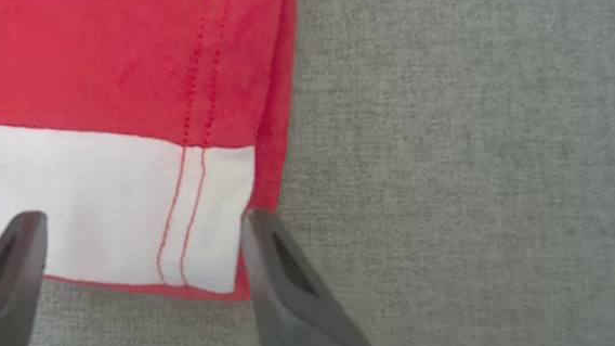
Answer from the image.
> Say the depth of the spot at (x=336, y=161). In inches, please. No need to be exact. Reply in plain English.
The camera is separated from the spot at (x=336, y=161) by 5 inches.
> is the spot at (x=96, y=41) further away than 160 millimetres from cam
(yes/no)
no
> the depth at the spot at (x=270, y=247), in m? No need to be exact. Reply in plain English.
The camera sees the spot at (x=270, y=247) at a depth of 0.09 metres.
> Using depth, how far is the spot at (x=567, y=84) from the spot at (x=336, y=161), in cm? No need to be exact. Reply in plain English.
The spot at (x=336, y=161) lies at a distance from the spot at (x=567, y=84) of about 6 centimetres.
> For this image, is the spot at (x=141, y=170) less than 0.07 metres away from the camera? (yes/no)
no
